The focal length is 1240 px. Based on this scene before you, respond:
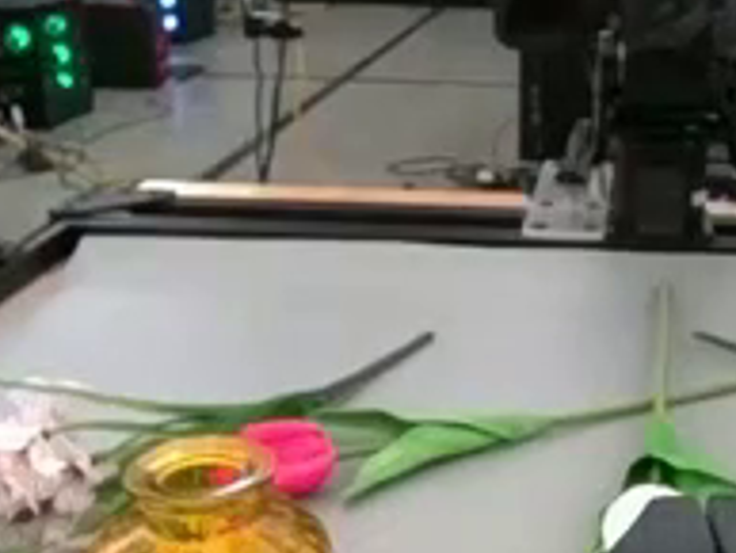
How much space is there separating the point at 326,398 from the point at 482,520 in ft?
0.426

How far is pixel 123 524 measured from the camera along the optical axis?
0.307 metres

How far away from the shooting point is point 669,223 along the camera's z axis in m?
0.750

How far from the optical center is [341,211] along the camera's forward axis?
85.2 cm

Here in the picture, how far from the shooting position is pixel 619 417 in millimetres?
540

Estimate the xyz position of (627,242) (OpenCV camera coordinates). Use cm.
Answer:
(16.2, -2.2, 76.1)

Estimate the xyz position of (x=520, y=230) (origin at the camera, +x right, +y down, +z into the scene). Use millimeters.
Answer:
(99, -29, 793)

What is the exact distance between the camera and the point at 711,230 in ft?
2.530

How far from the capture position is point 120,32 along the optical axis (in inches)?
184.33

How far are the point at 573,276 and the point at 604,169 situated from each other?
123 mm

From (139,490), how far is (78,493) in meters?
0.146

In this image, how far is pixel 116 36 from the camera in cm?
468.9

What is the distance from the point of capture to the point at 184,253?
78.3cm

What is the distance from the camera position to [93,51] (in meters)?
4.716

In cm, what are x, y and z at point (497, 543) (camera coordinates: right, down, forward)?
(4.8, 9.8, 44.7)
